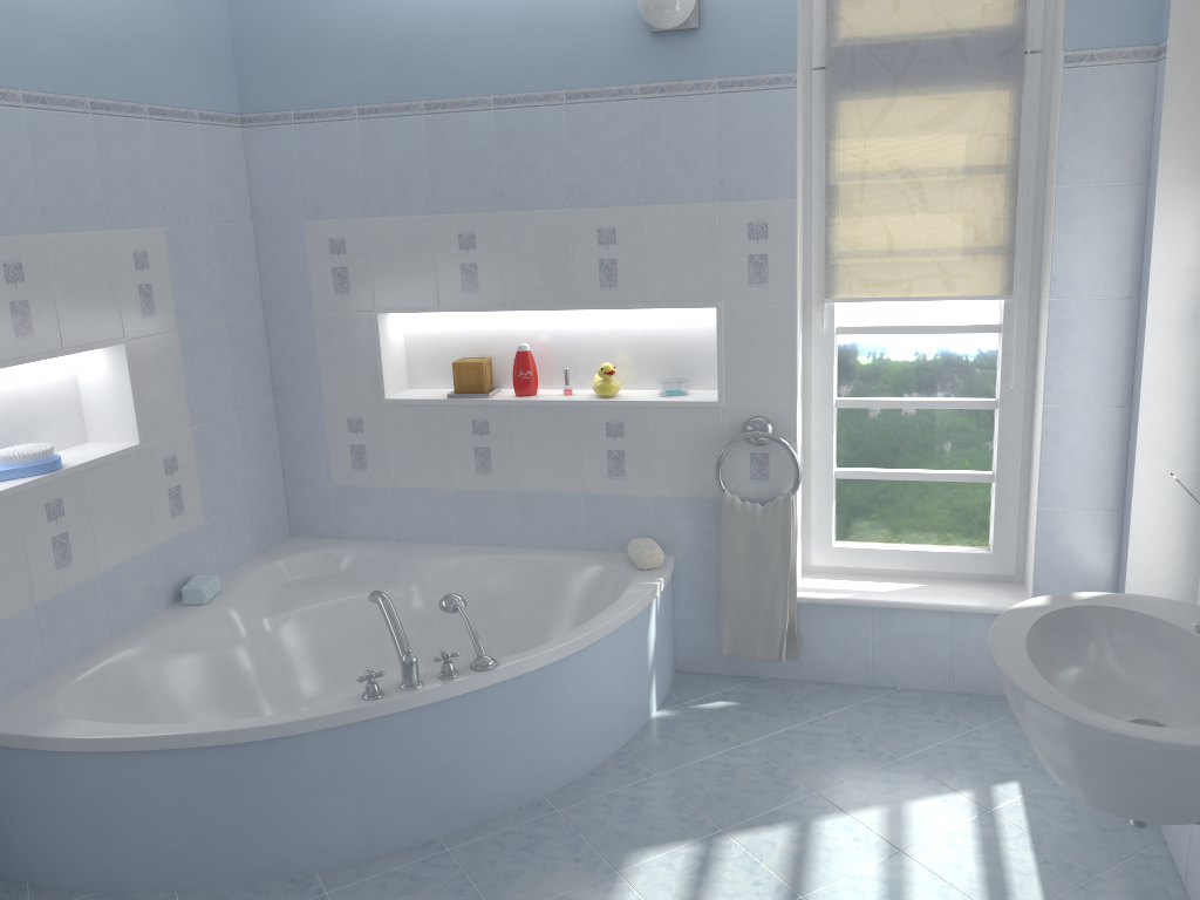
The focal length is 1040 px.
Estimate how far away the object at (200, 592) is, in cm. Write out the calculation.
Opposite edges: (181, 589), (220, 589)
Real span ≈ 13.3 cm
Apparent span = 220 − 181 = 39 px
Distance from the camera = focal length × real span ÷ apparent span = 1040 × 13.3 ÷ 39 = 354.7 cm
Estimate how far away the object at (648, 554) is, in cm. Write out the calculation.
Opposite edges: (627, 553), (664, 553)
Real span ≈ 12.9 cm
Apparent span = 664 − 627 = 37 px
Distance from the camera = focal length × real span ÷ apparent span = 1040 × 12.9 ÷ 37 = 362.6 cm
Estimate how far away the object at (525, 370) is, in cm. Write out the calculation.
Opposite edges: (525, 344), (525, 396)
Real span ≈ 19.0 cm
Apparent span = 396 − 344 = 52 px
Distance from the camera = focal length × real span ÷ apparent span = 1040 × 19.0 ÷ 52 = 380.0 cm
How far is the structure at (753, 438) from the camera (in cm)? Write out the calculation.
Opposite edges: (716, 461), (799, 461)
Real span ≈ 28.1 cm
Apparent span = 799 − 716 = 83 px
Distance from the camera = focal length × real span ÷ apparent span = 1040 × 28.1 ÷ 83 = 352.1 cm
